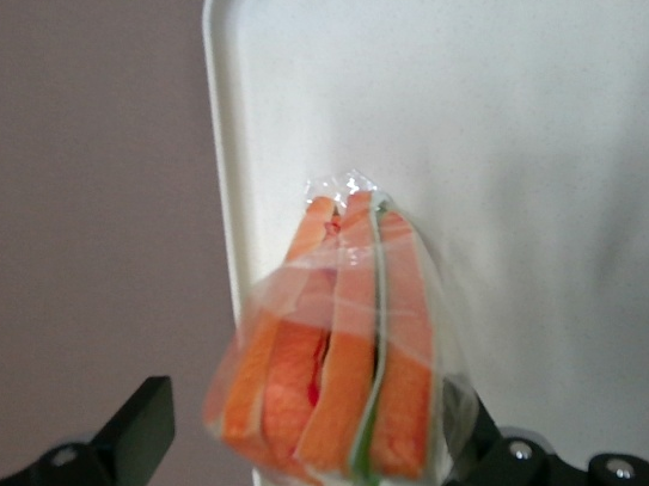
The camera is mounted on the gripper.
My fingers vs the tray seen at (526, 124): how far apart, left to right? 8.2cm right
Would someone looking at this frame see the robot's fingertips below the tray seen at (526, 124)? yes
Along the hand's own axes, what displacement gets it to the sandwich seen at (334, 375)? 0.8cm right; 1.9cm up; 3.6cm back
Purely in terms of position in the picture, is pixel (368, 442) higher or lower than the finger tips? lower
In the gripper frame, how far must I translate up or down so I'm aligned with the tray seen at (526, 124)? 8.7cm up
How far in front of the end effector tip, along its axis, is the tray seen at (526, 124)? 3.6cm
